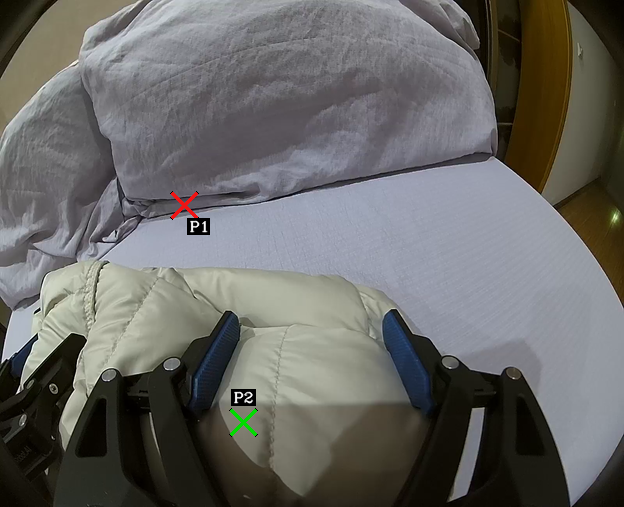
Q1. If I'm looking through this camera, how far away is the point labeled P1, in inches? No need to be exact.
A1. 11 inches.

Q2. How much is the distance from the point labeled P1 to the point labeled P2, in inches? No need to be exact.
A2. 11 inches.

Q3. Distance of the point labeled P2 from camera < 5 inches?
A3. Yes.

